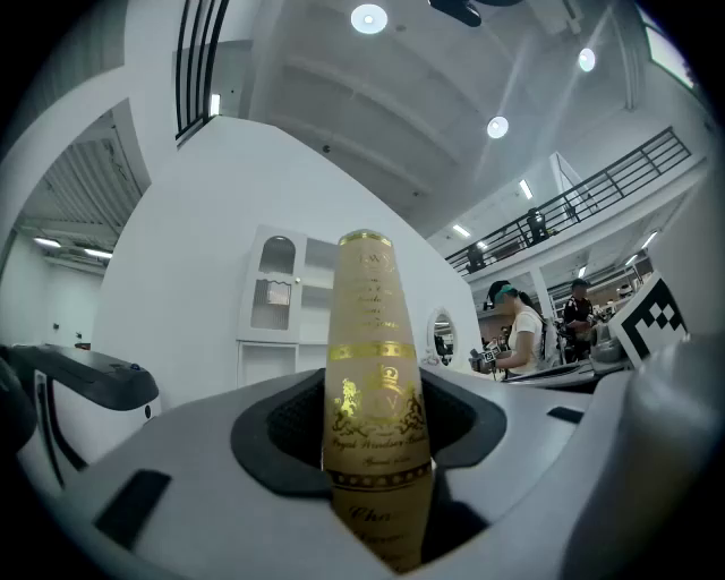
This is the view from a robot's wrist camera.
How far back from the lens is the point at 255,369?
0.78 m

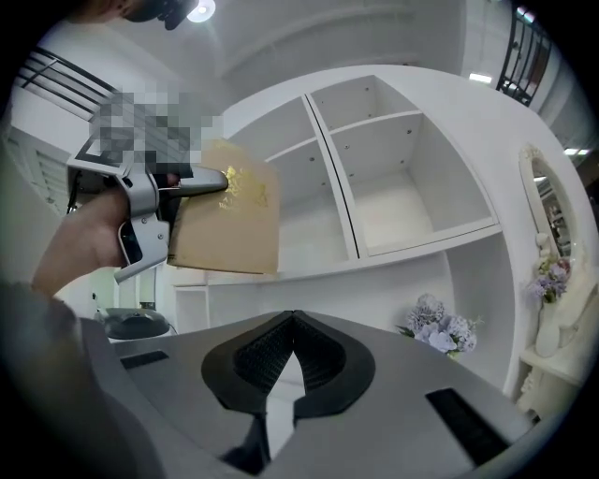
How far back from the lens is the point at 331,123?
0.52 m

